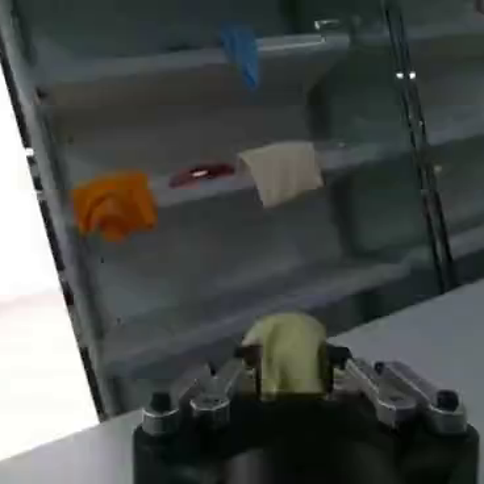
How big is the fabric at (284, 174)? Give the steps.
True span ≈ 15.2 cm
Edges: (274, 144), (292, 198)
Apparent span = √((292 - 274)² + (198 - 144)²) = 57 px
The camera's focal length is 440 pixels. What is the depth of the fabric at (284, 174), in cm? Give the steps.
Distance = focal length × true span / apparent span = 440 × 15.2 / 57 = 117.3 cm
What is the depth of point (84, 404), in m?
1.55
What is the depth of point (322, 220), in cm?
162.0
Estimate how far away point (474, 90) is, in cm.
182.3
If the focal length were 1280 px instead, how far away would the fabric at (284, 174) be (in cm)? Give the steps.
Distance = focal length × true span / apparent span = 1280 × 15.2 / 57 = 341.3 cm
